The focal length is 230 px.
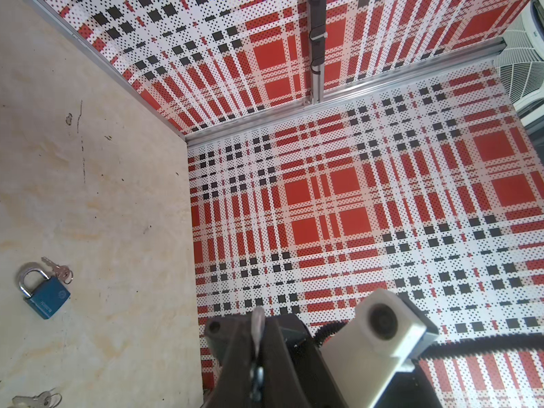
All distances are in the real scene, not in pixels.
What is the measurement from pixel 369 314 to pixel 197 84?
2.116ft

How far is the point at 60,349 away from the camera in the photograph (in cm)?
28.7

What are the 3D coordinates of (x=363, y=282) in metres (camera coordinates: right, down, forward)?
(0.242, 0.194, 0.634)

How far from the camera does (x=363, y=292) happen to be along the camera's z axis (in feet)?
2.06

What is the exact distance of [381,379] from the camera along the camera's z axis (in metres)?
0.16

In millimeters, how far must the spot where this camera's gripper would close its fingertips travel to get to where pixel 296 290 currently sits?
599

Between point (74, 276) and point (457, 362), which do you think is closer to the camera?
point (74, 276)

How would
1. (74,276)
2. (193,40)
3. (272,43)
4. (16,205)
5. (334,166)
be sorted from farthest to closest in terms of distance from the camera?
(334,166) → (272,43) → (193,40) → (74,276) → (16,205)

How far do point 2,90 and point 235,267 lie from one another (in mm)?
589

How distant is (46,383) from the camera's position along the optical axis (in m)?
0.27

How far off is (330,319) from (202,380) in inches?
14.48

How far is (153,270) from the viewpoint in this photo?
48.8 cm

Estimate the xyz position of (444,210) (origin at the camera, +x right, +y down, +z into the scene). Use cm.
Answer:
(44.5, 1.7, 63.0)

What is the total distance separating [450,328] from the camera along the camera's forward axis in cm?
58.1

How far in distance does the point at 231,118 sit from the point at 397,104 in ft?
1.67

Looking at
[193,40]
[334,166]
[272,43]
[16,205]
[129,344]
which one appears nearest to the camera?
[16,205]

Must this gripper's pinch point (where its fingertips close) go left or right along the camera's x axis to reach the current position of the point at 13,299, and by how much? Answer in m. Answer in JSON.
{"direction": "left", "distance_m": 0.298}

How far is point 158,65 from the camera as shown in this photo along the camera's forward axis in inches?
21.30

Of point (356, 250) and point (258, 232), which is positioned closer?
point (356, 250)

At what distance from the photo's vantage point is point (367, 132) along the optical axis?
2.326 ft

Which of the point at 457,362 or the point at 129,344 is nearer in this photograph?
the point at 129,344

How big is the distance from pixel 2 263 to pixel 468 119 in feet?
3.23

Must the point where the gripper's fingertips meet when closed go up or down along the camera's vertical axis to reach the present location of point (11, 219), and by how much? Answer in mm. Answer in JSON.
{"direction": "up", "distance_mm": 32}

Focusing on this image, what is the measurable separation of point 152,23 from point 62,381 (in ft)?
1.95

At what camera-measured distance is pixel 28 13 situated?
1.058 ft

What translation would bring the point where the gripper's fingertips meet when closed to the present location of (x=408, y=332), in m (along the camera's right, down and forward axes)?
(0.093, 0.026, 0.058)

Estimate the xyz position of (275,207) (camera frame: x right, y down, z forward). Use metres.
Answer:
(0.007, 0.010, 0.718)
